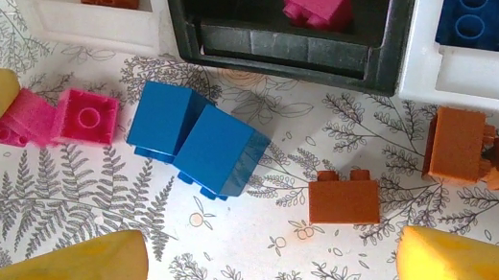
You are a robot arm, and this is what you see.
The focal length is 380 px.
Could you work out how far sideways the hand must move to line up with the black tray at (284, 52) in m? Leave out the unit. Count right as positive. 0.008
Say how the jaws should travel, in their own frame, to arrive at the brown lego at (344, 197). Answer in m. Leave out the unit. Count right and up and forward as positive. 0.034, -0.039, 0.068
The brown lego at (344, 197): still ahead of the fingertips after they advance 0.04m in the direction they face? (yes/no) yes
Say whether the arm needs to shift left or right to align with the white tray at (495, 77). right
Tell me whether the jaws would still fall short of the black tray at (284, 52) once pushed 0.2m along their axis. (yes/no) no
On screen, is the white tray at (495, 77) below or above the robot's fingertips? above
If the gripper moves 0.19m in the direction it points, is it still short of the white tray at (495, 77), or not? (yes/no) no
